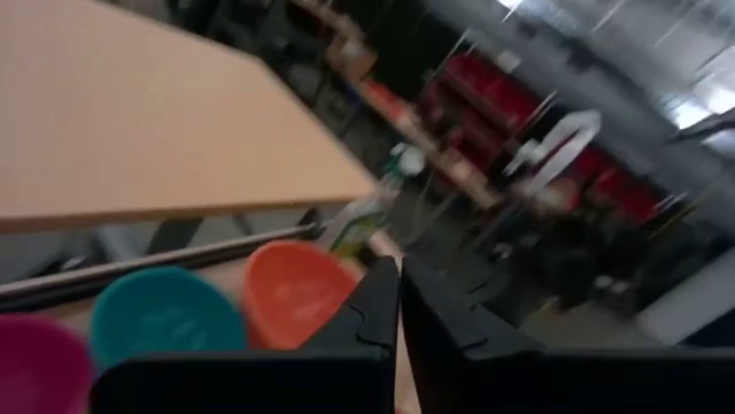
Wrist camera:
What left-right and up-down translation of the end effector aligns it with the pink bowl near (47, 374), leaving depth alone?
29.4 centimeters to the left, then 18.9 centimeters down

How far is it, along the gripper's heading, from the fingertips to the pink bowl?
15.7 centimeters

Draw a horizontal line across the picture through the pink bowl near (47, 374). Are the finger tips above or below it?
above

